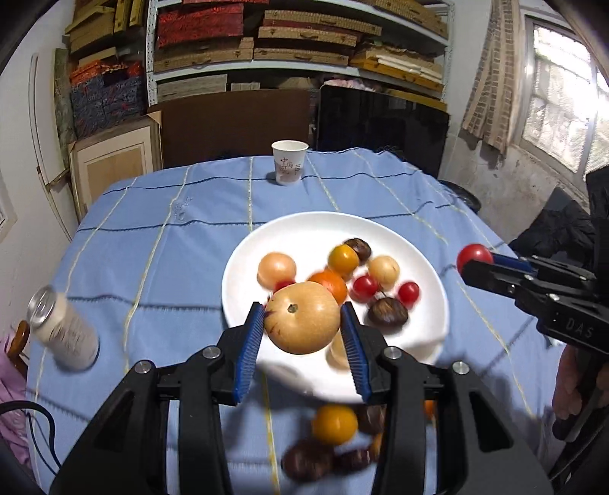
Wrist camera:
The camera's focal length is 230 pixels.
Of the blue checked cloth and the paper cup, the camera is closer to the blue checked cloth.
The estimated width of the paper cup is 6 cm.
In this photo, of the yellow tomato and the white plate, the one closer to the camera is the yellow tomato.
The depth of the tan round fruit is 11 cm.
